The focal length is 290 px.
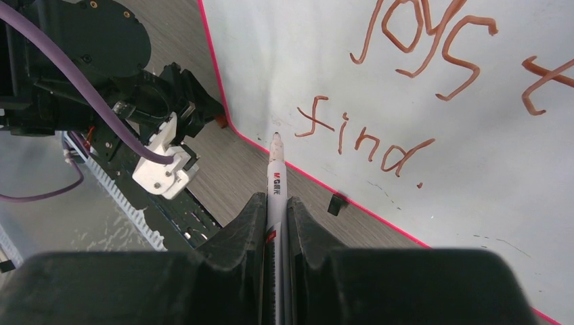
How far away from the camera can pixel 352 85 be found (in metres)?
0.220

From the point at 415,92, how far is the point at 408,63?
2.1 cm

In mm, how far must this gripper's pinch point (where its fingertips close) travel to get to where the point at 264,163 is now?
261

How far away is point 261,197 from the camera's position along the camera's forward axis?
0.139 metres

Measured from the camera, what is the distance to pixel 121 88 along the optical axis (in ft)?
0.865

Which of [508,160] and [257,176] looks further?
[257,176]

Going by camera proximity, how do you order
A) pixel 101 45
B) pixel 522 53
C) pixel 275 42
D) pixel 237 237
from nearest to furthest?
pixel 237 237 < pixel 522 53 < pixel 101 45 < pixel 275 42

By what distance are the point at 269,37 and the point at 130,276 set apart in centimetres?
23.7

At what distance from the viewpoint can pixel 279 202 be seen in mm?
134

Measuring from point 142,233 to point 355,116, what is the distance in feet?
1.446

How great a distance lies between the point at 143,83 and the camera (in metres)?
0.293

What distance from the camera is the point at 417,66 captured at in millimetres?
178

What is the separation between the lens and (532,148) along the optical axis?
0.170 m

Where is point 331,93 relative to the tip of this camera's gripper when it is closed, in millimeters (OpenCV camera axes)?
(42, -77, 90)

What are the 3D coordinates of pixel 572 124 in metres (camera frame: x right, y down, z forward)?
(0.149, -0.022, 0.149)

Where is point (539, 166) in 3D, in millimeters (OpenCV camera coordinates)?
(154, 0, 174)

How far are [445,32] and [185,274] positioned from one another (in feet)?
0.581

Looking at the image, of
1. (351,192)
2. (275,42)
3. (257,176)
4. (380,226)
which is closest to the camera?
(275,42)

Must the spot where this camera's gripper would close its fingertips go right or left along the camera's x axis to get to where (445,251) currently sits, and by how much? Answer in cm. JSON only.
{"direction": "right", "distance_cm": 2.2}

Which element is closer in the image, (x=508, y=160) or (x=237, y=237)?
(x=237, y=237)

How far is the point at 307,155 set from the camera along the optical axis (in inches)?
12.76

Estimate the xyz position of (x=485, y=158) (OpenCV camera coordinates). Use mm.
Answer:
(134, -5, 193)

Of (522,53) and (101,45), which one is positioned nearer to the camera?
(522,53)

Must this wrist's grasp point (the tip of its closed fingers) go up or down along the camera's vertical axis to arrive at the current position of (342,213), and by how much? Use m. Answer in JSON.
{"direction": "down", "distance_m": 0.042}

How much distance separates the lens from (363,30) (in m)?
0.184

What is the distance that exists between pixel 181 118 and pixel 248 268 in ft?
0.876
